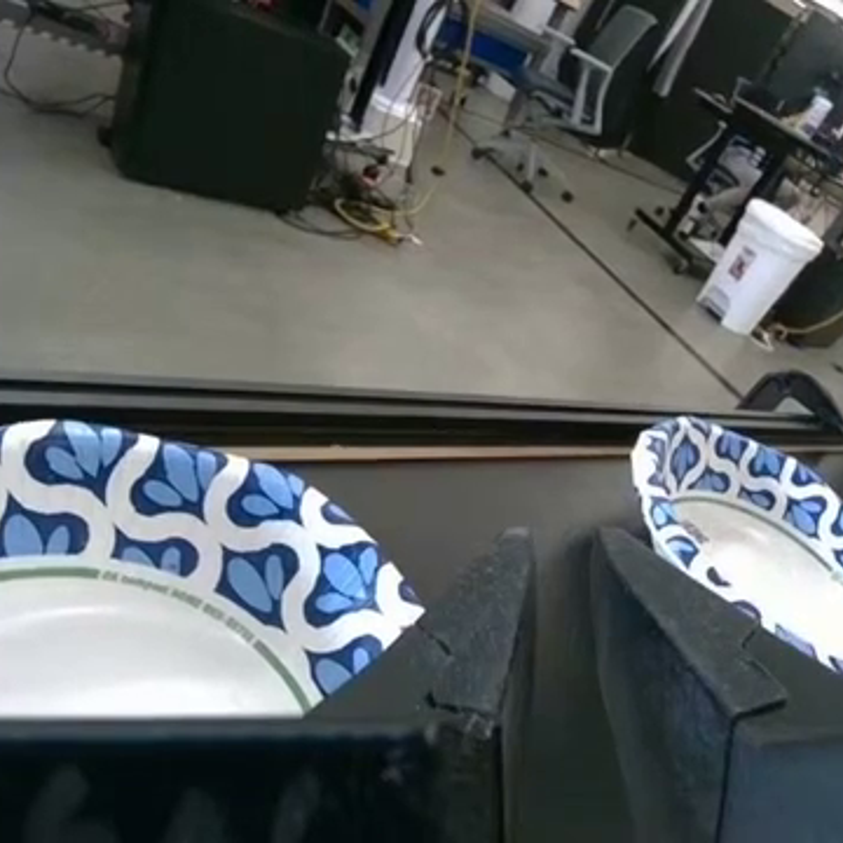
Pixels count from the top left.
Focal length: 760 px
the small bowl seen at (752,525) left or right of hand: Right.
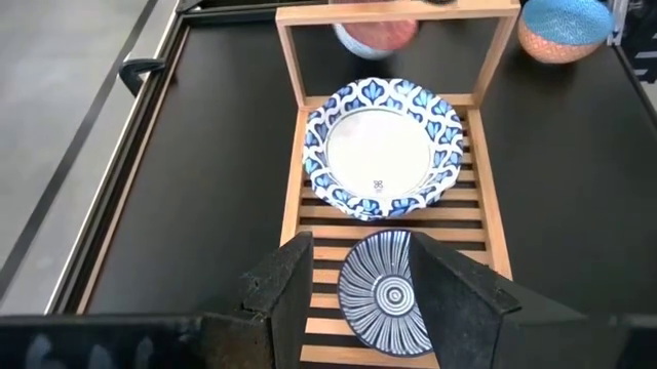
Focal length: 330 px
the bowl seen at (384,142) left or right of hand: Right.
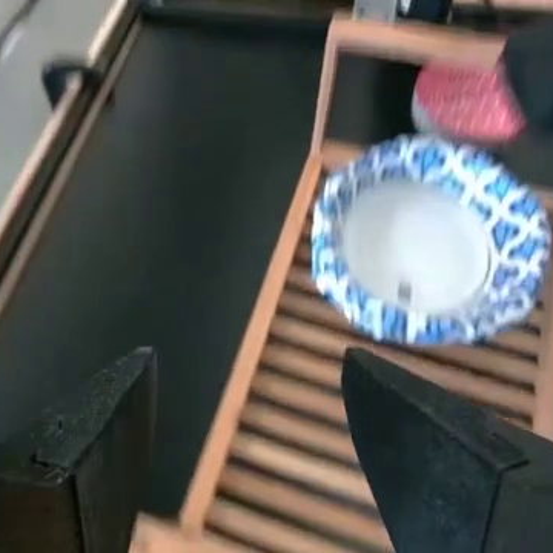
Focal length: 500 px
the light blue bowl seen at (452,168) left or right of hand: Right.
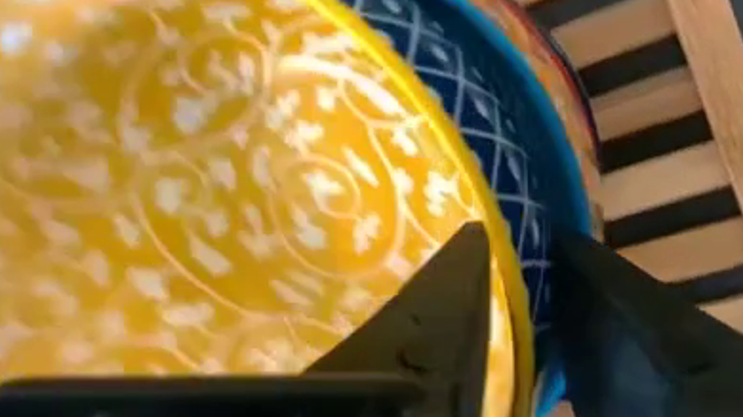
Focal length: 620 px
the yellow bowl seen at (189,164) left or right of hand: Left.
